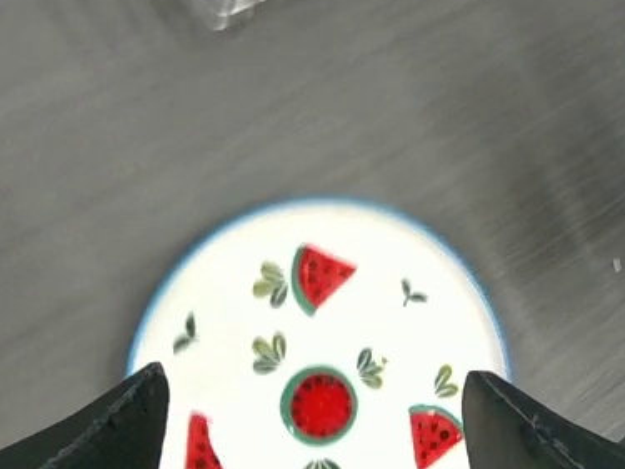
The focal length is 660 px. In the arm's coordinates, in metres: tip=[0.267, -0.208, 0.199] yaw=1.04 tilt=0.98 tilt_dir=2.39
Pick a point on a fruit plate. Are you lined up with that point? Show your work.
Fruit plate: at (317, 336)
Spot straight below the gripper: (209, 360)
Gap right in the picture ≈ 0.057 m
Gap up in the picture ≈ 0.012 m
Picture right, in the arm's axes = (cos(yaw), sin(yaw)) = (cos(1.04), sin(1.04)) = (0.506, 0.862)
Picture up, in the arm's axes = (-sin(yaw), cos(yaw)) = (-0.862, 0.506)
Move = gap right × picture right + gap up × picture up = 0.057 × (0.506, 0.862) + 0.012 × (-0.862, 0.506) = (0.018, 0.055) m
New position = tip + move = (0.267, -0.208) + (0.018, 0.055) = (0.285, -0.153) m
Length of the move = √(0.018² + 0.055²) = 0.058 m
Lined up (within 0.02 m)? 0.058 ≥ 0.02, so no
